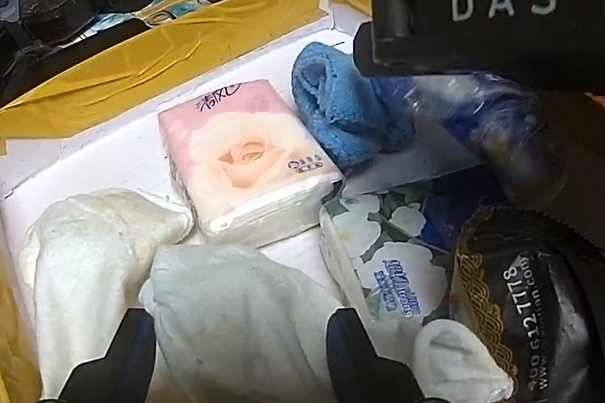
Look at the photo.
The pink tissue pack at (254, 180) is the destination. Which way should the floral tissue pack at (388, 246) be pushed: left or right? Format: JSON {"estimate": "left"}
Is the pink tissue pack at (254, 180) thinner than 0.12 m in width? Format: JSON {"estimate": true}
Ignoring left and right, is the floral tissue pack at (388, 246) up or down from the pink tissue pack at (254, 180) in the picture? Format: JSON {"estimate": "down"}
